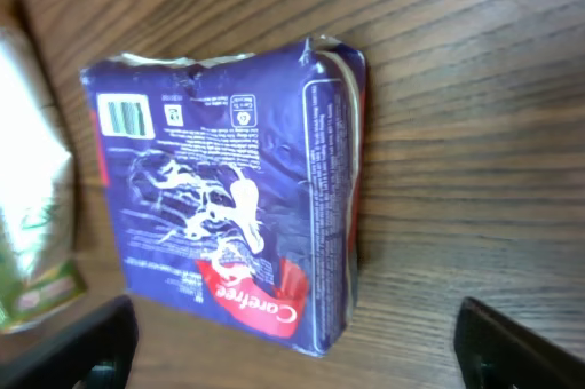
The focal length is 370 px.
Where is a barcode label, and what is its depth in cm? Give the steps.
Position in the image: (126, 120)
Edges: (125, 94), (125, 136)
Size in the image = 136 - 94 = 42 px
Actual size ≈ 1.9 cm
Depth = focal length · actual size / size in the image = 370 · 1.9 / 42 = 16.7 cm
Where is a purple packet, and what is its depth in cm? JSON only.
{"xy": [230, 131], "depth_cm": 14.2}
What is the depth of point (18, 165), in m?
0.268
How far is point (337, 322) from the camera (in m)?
0.158
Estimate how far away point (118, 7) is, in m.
0.225
